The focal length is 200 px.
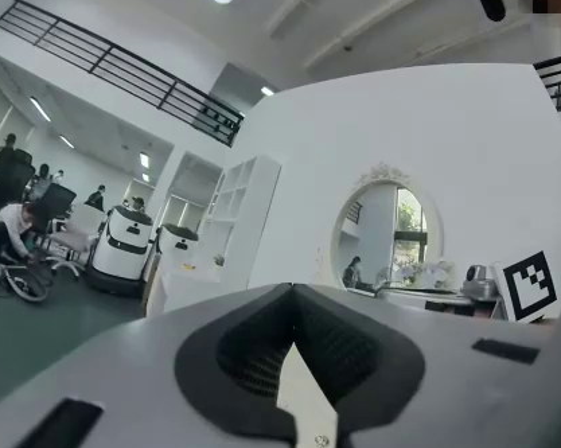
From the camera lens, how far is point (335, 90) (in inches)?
60.11

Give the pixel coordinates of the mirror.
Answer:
(386,240)

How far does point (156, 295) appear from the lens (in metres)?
1.700

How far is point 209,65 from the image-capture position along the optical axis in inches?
138.28

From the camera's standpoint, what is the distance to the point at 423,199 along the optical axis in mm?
714

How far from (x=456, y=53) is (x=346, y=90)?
4.485 metres

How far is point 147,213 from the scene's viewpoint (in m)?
2.922

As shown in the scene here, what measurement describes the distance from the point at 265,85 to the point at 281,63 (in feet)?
2.674

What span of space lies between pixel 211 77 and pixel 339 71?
3.297m

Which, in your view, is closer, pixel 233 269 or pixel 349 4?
pixel 233 269

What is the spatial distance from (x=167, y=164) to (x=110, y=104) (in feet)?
4.798

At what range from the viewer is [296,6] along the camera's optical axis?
9.254ft

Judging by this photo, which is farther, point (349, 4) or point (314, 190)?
point (349, 4)

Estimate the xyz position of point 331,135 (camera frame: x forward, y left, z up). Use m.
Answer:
(1.400, -0.387, 0.665)

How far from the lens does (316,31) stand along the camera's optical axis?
3.369 metres

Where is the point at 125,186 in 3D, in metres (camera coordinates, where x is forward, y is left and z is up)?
(4.502, 3.988, 0.812)

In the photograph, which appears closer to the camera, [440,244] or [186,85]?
[440,244]

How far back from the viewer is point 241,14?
3.136 meters
